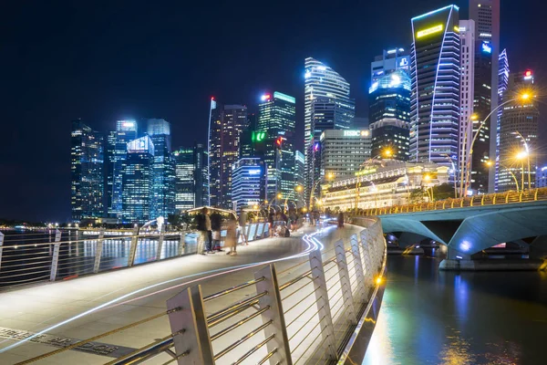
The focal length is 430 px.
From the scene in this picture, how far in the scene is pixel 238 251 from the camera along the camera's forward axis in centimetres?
2058

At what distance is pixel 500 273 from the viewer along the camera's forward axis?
48.1 meters

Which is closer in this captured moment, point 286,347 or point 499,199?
point 286,347

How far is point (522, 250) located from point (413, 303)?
192 ft

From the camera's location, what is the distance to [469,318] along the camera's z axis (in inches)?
1109

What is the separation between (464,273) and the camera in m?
48.4

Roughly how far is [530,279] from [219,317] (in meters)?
50.2

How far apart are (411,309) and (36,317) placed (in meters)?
26.6

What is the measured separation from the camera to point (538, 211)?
3347 centimetres

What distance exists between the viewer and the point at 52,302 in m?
8.78

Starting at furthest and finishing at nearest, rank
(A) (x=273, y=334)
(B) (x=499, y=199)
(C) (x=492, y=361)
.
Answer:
(B) (x=499, y=199) > (C) (x=492, y=361) > (A) (x=273, y=334)

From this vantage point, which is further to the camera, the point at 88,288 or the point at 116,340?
the point at 88,288

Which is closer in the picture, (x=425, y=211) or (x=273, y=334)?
(x=273, y=334)

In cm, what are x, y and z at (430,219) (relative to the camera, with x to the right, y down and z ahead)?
(1764, 414, 4866)

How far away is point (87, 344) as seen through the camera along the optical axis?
239 inches

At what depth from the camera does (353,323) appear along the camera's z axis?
7645 millimetres

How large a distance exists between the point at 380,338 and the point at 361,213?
58.9 meters

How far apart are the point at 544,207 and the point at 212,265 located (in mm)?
27407

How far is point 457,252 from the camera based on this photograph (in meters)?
51.4

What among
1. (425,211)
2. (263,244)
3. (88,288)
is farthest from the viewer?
(425,211)

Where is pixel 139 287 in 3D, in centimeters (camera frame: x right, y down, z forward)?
(-328, 259, 1066)

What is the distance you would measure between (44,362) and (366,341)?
5.07 meters

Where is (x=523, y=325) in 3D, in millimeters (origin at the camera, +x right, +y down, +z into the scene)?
(15306, 8726, 26531)
